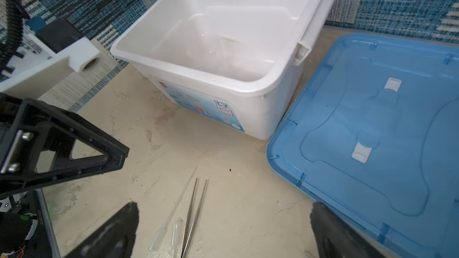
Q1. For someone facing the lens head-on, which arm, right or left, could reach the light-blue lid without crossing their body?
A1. left

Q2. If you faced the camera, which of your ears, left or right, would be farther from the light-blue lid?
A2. right

